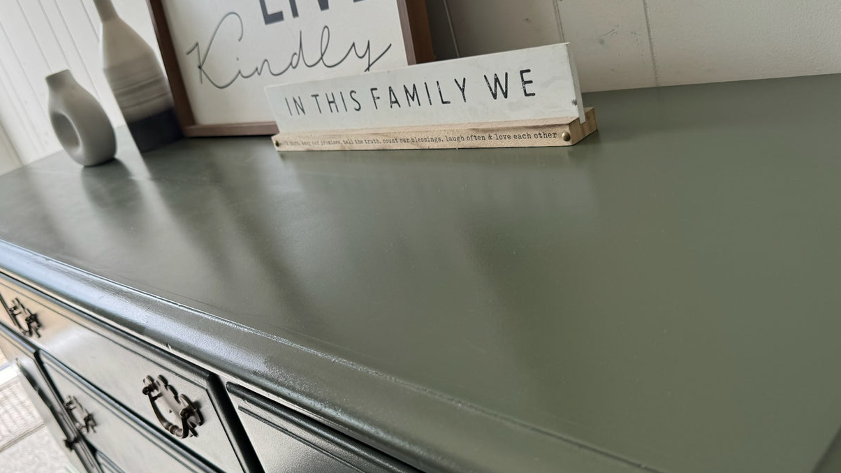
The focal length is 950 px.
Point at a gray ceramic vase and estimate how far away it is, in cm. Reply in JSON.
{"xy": [79, 121], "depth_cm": 148.9}
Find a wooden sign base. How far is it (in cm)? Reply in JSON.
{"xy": [445, 137], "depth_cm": 101.1}
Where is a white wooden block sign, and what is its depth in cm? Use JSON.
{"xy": [439, 103], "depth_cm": 100.1}
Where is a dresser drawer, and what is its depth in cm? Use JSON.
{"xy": [133, 375], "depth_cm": 105.9}
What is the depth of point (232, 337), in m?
0.779
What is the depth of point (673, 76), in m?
1.004
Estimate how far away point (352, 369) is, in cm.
68.3
